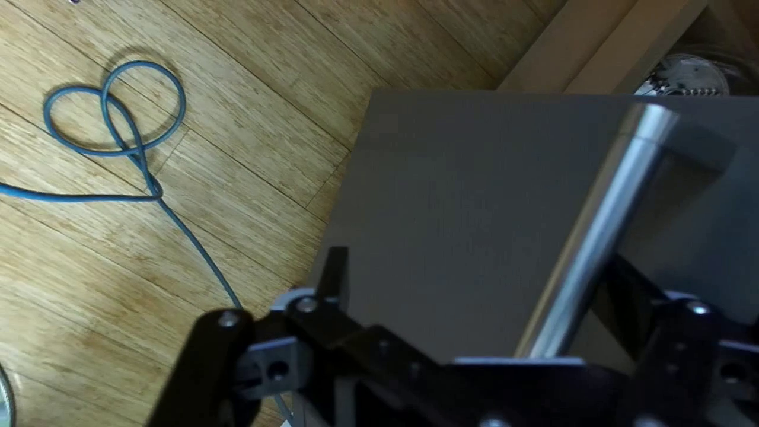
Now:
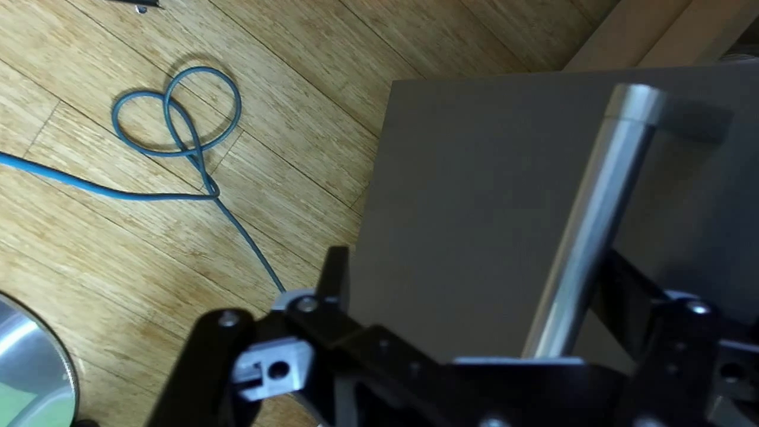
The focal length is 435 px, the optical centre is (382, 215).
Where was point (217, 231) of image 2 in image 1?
[164, 234]
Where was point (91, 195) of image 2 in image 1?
[23, 198]
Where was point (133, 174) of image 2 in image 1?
[69, 174]
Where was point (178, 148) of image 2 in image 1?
[118, 147]
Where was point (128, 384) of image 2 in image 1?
[70, 398]
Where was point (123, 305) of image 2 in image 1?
[62, 314]
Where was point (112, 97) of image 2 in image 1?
[44, 93]
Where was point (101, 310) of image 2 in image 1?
[38, 320]
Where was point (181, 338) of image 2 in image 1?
[130, 347]
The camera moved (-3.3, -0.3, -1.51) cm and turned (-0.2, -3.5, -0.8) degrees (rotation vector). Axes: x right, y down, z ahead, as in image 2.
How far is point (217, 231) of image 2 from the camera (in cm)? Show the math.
Match in image 1: (164, 234)
Lens distortion: small
With the camera's turn undone = (164, 234) rotated by (0.2, 3.5, 0.8) degrees = (196, 229)
Parallax in x = 196 - 217 = -21 px
Pixels from centre = 196 - 382 = -186 px
Depth = (focal length * move right - pixels from centre * move ahead) / parallax = (435 * (-3.3) - (-186) * (-1.51)) / (-21) = (-1435.5 - 280.86) / (-21) = -1716.36 / (-21) = 81.7 cm
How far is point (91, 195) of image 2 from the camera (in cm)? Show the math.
Match in image 1: (23, 198)
Lens distortion: small
With the camera's turn undone = (23, 198) rotated by (0.2, 3.5, 0.8) degrees = (66, 193)
Parallax in x = 66 - 91 = -25 px
Pixels from centre = 66 - 382 = -316 px
Depth = (focal length * move right - pixels from centre * move ahead) / parallax = (435 * (-3.3) - (-316) * (-1.51)) / (-25) = (-1435.5 - 477.16) / (-25) = -1912.66 / (-25) = 76.5 cm
